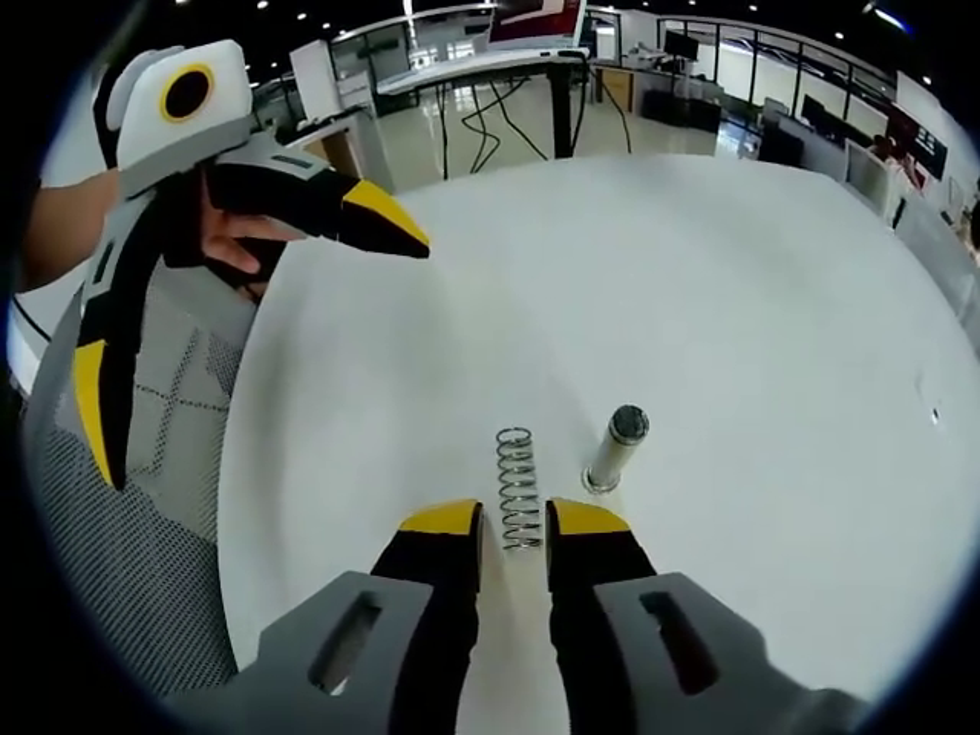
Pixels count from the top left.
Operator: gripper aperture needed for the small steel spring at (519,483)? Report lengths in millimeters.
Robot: Best guess: 17 mm.
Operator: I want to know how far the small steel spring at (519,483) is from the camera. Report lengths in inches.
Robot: Its depth is about 5.2 in.
